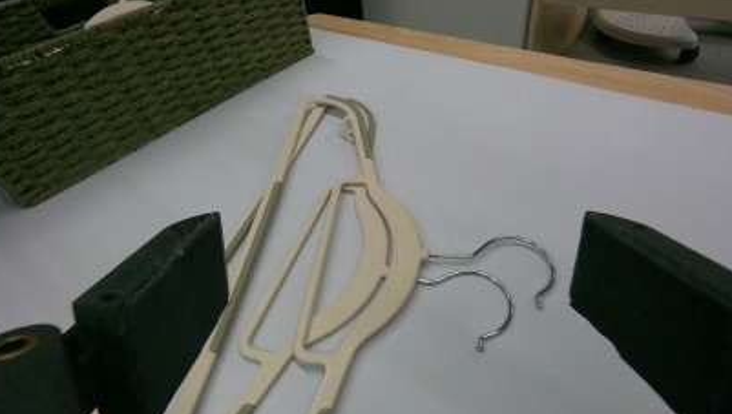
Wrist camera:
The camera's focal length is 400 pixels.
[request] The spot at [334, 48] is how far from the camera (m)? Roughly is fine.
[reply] Around 0.54 meters
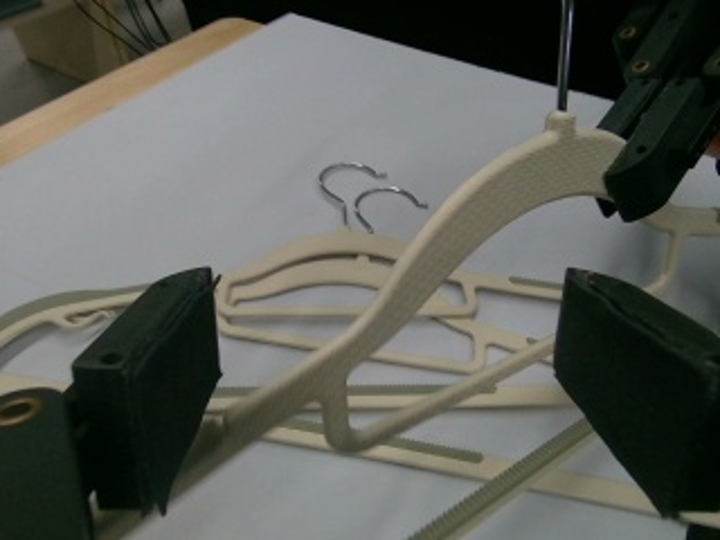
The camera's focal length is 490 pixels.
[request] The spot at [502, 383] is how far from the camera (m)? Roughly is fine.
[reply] Around 0.27 meters
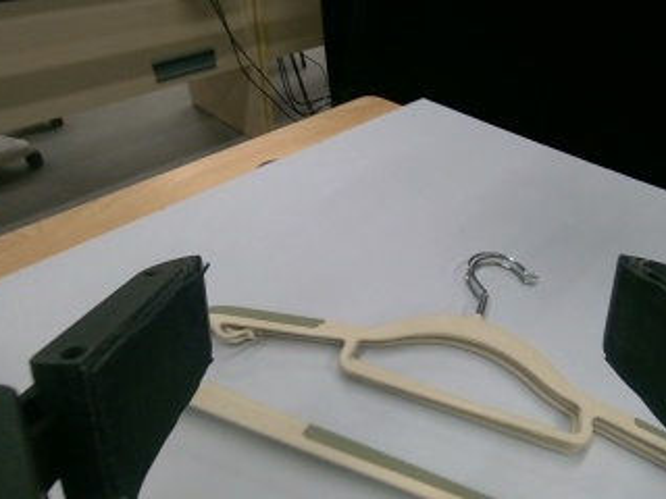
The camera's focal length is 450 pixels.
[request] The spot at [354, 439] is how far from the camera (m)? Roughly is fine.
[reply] Around 0.26 meters
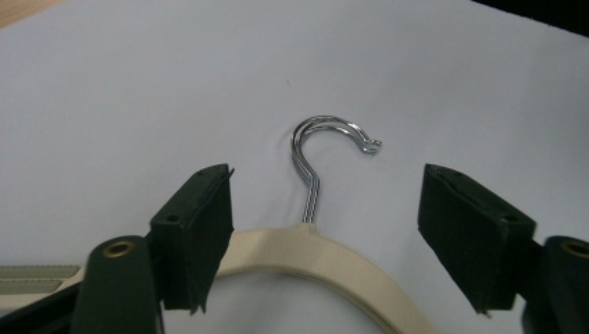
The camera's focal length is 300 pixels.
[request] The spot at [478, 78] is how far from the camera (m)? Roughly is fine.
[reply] Around 0.24 meters
